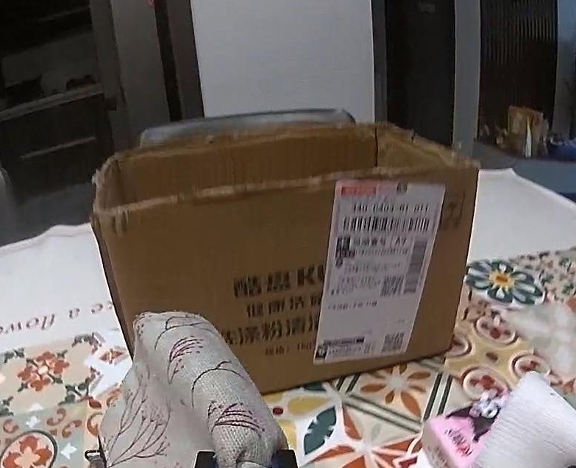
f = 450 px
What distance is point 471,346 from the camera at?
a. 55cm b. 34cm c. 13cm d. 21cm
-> b
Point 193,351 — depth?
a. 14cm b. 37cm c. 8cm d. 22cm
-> a
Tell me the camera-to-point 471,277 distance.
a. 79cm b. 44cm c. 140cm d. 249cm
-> b
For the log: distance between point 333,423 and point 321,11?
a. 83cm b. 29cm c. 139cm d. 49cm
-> c
